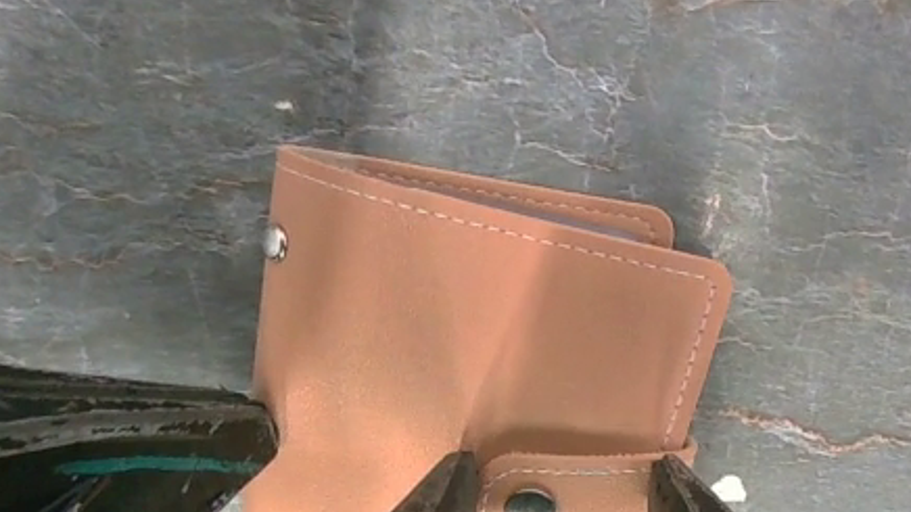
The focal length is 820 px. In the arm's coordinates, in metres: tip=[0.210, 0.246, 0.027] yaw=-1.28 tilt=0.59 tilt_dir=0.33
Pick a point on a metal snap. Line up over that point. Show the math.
Metal snap: pixel (531, 510)
Going straight down, the gripper lands at: (561, 471)
Offset right in the image ≈ -0.006 m
Offset up in the image ≈ -0.009 m
Image right, in the arm's axes = (cos(yaw), sin(yaw)) = (cos(-1.28), sin(-1.28)) = (0.287, -0.958)
Image up, in the arm's axes = (-sin(yaw), cos(yaw)) = (0.958, 0.287)
Move = offset right · image right + offset up · image up = -0.006 · (0.287, -0.958) + (-0.009) · (0.958, 0.287) = (-0.010, 0.003) m
Goal = tip + move = (0.210, 0.246) + (-0.010, 0.003) = (0.200, 0.249) m
Distance to move = √((-0.010)² + 0.003²) = 0.010 m
Lined up before moving (within 0.02 m)? 0.010 < 0.02, so yes
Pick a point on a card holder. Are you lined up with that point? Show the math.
Card holder: pixel (523, 324)
Going straight down, the gripper lands at: (561, 471)
Offset right in the image ≈ -0.007 m
Offset up in the image ≈ 0.027 m
Image right, in the arm's axes = (cos(yaw), sin(yaw)) = (cos(-1.28), sin(-1.28)) = (0.287, -0.958)
Image up, in the arm's axes = (-sin(yaw), cos(yaw)) = (0.958, 0.287)
Move = offset right · image right + offset up · image up = -0.007 · (0.287, -0.958) + 0.027 · (0.958, 0.287) = (0.024, 0.014) m
Goal = tip + move = (0.210, 0.246) + (0.024, 0.014) = (0.234, 0.260) m
Distance to move = √(0.024² + 0.014²) = 0.028 m
Lined up (within 0.02 m)? 0.028 ≥ 0.02, so no
